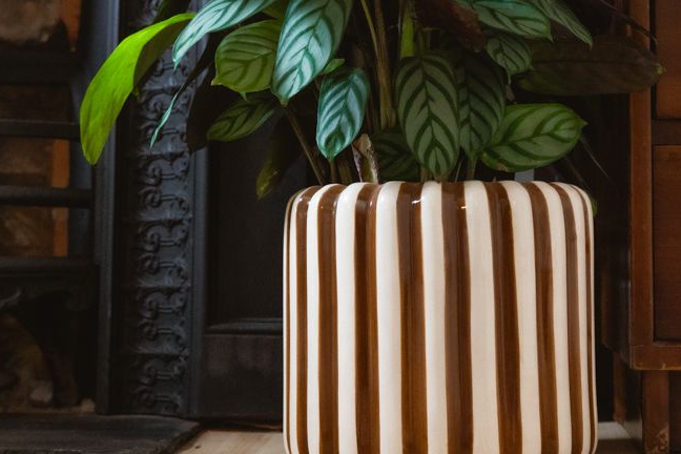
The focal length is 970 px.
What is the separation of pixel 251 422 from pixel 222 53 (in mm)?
516

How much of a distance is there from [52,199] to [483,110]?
602 mm

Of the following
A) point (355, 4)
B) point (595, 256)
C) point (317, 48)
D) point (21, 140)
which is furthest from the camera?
point (21, 140)

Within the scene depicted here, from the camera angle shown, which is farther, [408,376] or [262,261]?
[262,261]

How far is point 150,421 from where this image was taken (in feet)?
3.79

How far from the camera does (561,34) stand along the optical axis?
2.85 feet

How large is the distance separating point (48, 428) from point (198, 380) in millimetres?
167

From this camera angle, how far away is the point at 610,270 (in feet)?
3.37

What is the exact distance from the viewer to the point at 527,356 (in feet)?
2.67

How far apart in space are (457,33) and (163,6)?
352 millimetres

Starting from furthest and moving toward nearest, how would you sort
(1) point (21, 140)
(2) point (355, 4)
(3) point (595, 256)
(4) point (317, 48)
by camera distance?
1. (1) point (21, 140)
2. (3) point (595, 256)
3. (2) point (355, 4)
4. (4) point (317, 48)

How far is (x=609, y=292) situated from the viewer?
3.37 feet

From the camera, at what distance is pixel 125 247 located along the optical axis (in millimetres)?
1206

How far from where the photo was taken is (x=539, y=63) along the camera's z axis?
0.86 meters

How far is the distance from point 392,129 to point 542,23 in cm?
17

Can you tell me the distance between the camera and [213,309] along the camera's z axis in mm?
1188

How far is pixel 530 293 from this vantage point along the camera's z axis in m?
0.81

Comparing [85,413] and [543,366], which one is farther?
[85,413]

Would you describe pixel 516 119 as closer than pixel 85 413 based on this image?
Yes

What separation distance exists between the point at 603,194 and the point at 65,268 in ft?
2.09

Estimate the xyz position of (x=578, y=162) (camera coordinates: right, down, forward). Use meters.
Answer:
(0.27, -0.07, 1.08)

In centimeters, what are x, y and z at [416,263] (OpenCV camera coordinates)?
(6, 3, 81)

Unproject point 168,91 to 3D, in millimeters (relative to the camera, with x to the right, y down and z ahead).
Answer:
(-207, -165, 1195)
